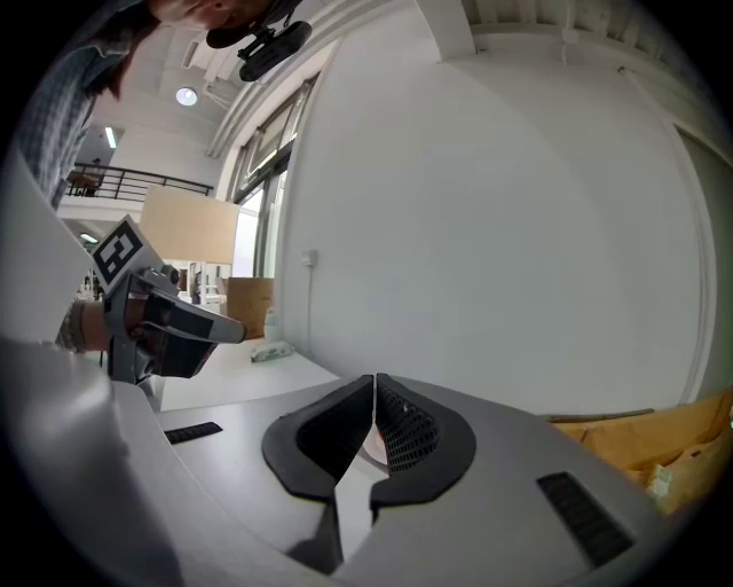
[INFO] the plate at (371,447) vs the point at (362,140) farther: The point at (362,140).
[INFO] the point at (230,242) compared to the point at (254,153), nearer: The point at (230,242).
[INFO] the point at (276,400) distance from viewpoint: 42 centimetres.
